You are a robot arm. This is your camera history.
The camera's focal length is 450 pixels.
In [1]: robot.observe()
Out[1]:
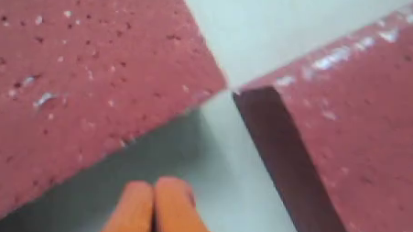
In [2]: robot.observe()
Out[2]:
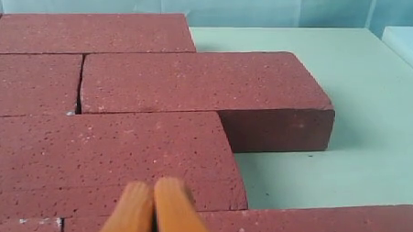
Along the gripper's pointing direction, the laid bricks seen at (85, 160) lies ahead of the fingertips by 7.8 inches.
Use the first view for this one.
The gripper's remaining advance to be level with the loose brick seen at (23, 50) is 1.3 inches.
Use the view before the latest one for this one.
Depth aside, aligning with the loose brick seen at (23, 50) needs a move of 1.6 inches left and 1.4 inches up.
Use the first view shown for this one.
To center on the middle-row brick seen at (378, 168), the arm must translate right.
